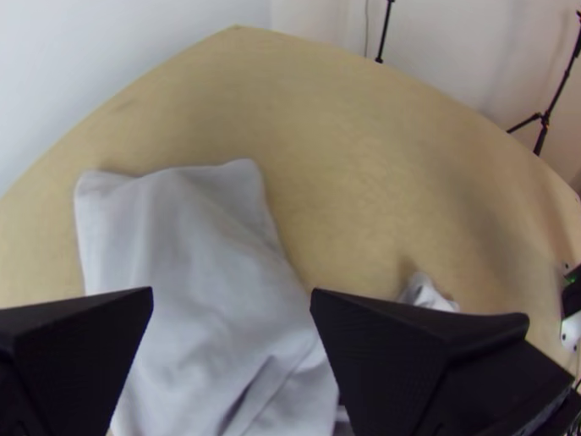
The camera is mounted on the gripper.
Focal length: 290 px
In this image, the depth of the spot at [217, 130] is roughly 30.1 cm.
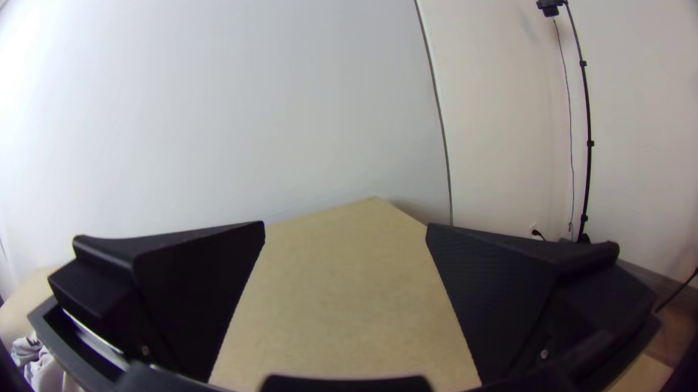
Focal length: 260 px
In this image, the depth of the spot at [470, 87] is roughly 69.2 cm.
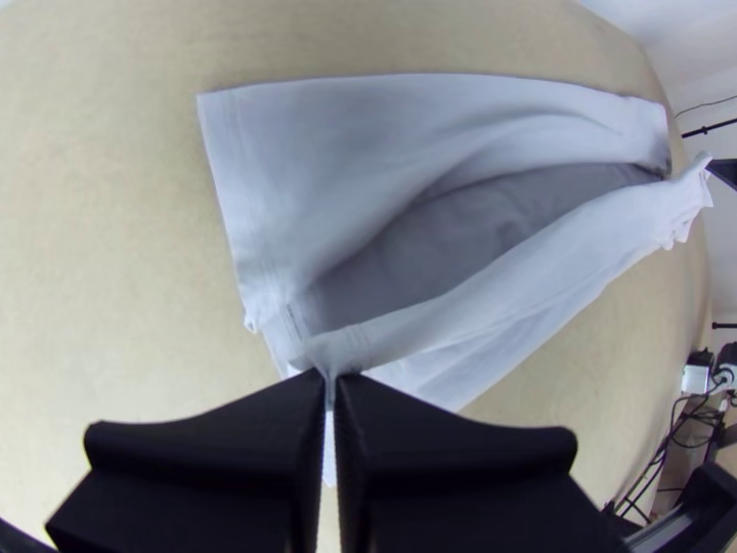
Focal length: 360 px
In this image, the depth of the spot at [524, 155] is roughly 24.9 cm.
